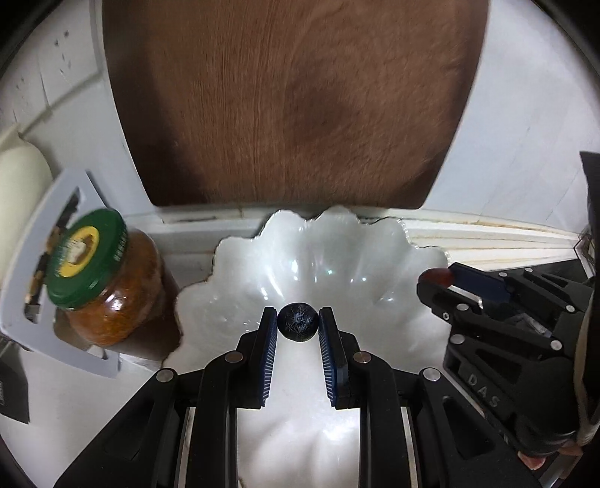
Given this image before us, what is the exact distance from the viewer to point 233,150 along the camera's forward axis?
15.4 cm

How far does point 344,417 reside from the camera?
17.2 centimetres

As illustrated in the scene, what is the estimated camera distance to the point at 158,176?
164 mm

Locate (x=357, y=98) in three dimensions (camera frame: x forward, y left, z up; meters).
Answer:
(0.124, -0.040, 0.103)

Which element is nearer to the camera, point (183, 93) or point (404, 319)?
point (183, 93)

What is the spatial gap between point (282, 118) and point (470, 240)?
1.069 feet

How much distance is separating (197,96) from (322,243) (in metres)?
0.18

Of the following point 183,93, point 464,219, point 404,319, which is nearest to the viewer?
point 183,93

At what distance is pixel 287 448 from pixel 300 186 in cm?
22.6

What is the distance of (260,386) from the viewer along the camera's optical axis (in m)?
0.06

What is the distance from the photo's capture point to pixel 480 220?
0.27m

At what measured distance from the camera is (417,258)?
0.23 metres

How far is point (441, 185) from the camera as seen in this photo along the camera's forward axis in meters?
0.22

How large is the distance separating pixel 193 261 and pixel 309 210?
160 mm

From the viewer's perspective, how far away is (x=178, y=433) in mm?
45

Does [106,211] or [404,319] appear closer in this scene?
[106,211]

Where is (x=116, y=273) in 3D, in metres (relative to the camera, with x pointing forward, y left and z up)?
(0.110, 0.112, -0.011)

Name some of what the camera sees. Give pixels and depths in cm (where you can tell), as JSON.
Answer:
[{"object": "green lid", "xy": [98, 285]}, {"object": "grey slotted rack", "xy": [45, 277]}, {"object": "brown wooden cutting board", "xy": [296, 101], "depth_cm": 12.6}, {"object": "white scalloped dish", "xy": [244, 262], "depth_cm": 21.0}, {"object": "small dark blue round fruit", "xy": [297, 321], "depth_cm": 11.6}, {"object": "red fruit", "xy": [435, 277], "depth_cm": 14.4}]
